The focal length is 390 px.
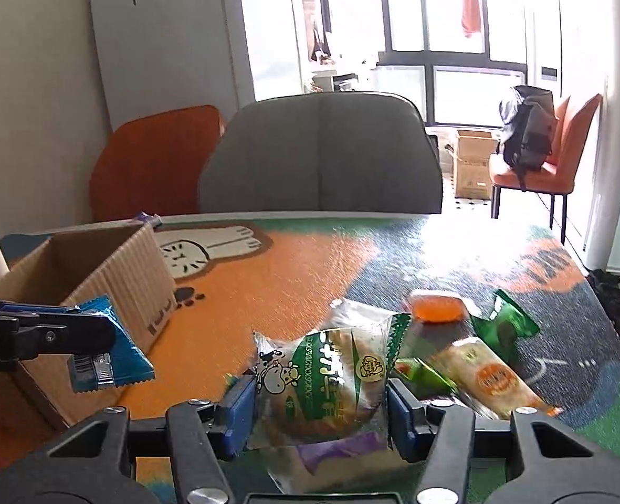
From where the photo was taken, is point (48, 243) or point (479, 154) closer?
point (48, 243)

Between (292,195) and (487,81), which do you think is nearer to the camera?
(292,195)

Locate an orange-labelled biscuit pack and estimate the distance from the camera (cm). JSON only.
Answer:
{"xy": [491, 378], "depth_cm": 24.3}

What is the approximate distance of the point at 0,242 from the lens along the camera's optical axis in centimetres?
73.5

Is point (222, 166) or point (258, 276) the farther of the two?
point (222, 166)

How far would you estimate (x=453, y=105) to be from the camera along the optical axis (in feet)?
9.672

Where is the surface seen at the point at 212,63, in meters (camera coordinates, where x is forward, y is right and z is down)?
(0.980, -0.271, -0.529)

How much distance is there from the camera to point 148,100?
106.9 centimetres

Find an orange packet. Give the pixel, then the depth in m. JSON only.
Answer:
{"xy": [438, 308], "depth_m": 0.337}

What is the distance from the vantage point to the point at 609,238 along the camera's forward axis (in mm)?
1495

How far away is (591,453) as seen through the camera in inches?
2.24

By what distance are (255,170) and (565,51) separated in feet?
7.184

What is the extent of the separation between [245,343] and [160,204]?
812 millimetres

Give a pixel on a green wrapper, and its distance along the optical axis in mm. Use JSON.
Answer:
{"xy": [506, 321], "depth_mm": 286}

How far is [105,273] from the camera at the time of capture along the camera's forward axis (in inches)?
11.34

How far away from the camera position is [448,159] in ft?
9.485

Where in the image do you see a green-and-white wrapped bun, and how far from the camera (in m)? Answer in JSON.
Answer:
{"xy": [328, 391], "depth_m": 0.127}

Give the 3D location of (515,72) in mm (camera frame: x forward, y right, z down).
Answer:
(2618, 1619, -1497)

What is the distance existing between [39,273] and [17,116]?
78.8 centimetres

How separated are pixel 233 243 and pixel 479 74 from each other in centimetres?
303.0

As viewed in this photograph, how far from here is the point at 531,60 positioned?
2.468m
